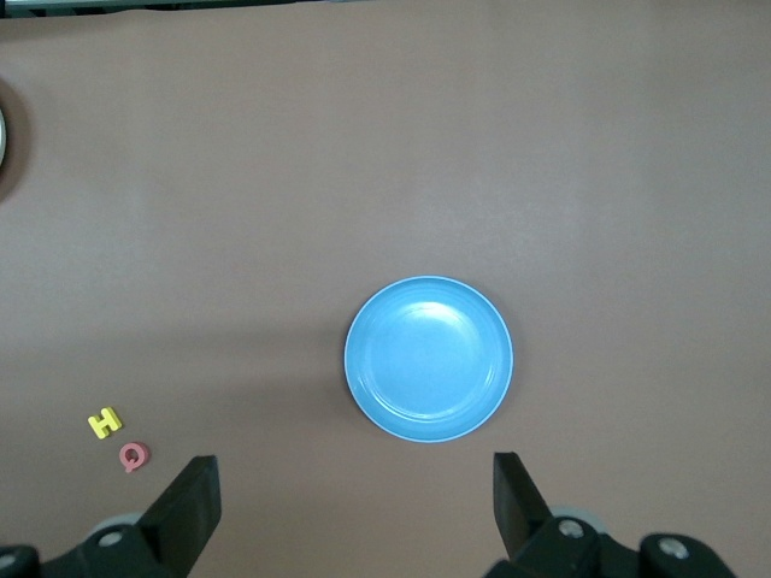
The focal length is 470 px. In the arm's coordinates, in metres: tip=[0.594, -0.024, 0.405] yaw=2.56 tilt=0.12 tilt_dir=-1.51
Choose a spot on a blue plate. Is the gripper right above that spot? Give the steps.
Blue plate: pixel (428, 360)
Spot straight below the gripper: (399, 332)
Error right in the image: about 0.034 m
Error up in the image: about -0.035 m
Image right, in the arm's axes = (cos(yaw), sin(yaw)) = (cos(2.56), sin(2.56)) = (-0.836, 0.549)
Image up, in the arm's axes = (-sin(yaw), cos(yaw)) = (-0.549, -0.836)
Move = error right * image right + error up * image up = 0.034 * (-0.836, 0.549) + (-0.035) * (-0.549, -0.836) = (-0.009, 0.048) m
Target = tip + move = (0.594, -0.024) + (-0.009, 0.048) = (0.585, 0.024) m
Distance to move = sqrt((-0.009)^2 + 0.048^2) = 0.049 m
Lined up (within 0.02 m)? 0.049 >= 0.02, so no
